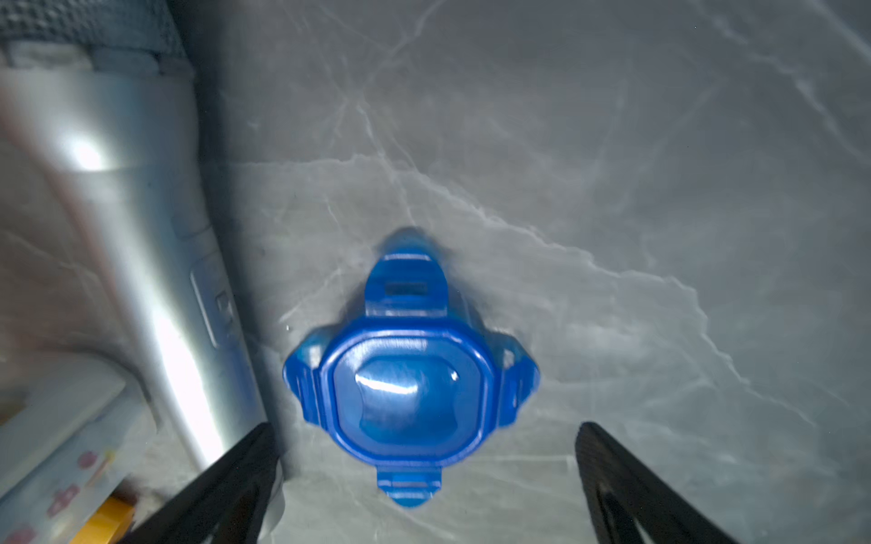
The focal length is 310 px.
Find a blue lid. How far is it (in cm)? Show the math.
Location: (403, 384)
Opposite edges: (352, 321), (477, 447)
Size in the image = √((477 − 352)² + (447 − 321)²) = 177 px
Actual size ≈ 8.6 cm
Distance from the camera = focal length × actual size / size in the image = 310 × 8.6 / 177 = 15.1 cm
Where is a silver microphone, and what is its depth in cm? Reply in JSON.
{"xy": [98, 108], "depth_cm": 7.5}
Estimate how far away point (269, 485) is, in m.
0.092
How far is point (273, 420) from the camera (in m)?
0.167
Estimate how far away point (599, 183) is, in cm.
12.0
